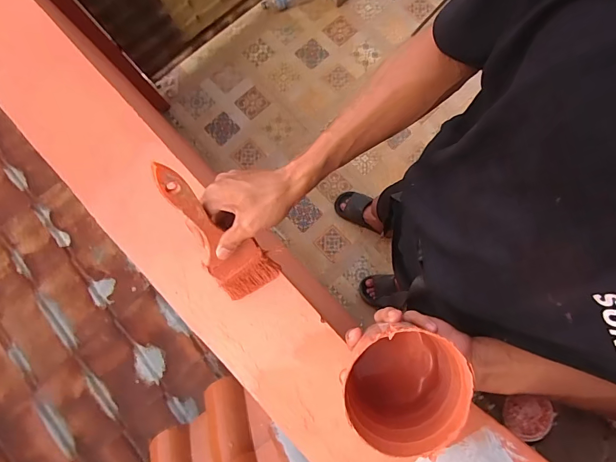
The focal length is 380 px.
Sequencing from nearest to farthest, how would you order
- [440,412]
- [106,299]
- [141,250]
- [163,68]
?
[440,412] < [141,250] < [163,68] < [106,299]

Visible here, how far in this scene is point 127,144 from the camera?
573 mm

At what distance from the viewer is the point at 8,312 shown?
184.0cm

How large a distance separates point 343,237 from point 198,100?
845 millimetres

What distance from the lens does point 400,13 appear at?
1640mm

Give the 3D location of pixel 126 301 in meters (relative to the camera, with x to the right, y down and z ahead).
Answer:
(-0.758, 0.304, 1.773)

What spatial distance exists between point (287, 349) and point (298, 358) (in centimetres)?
1.7

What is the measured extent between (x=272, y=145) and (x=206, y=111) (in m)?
0.321

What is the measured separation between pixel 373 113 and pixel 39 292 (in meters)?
1.878

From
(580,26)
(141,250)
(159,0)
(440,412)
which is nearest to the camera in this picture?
(580,26)

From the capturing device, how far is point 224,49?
1723 mm

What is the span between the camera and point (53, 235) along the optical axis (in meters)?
1.988

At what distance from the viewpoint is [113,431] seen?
5.331 ft

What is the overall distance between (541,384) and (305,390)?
0.271 m

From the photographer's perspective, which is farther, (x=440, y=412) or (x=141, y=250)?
(x=141, y=250)

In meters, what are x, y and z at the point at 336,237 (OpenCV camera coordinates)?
(0.120, 0.026, 1.488)

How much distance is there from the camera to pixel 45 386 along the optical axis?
1.743 meters

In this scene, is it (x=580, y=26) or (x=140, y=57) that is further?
(x=140, y=57)

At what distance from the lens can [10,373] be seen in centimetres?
178.3

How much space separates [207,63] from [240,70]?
166 mm

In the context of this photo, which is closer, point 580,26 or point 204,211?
point 580,26

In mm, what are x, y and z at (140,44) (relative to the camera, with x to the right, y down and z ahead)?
(-595, -681, 1517)

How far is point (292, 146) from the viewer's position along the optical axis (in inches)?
64.97
